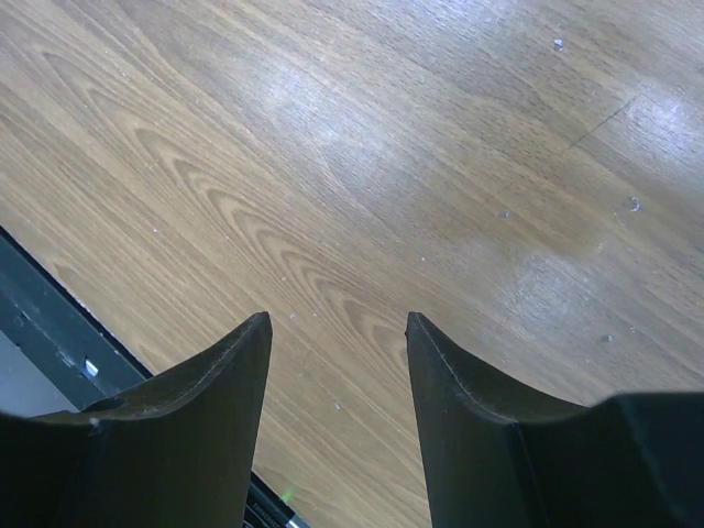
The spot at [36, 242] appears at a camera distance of 37.4 centimetres.
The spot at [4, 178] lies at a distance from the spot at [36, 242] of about 5.7 centimetres.
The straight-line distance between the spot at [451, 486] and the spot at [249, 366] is 6.2 centimetres.
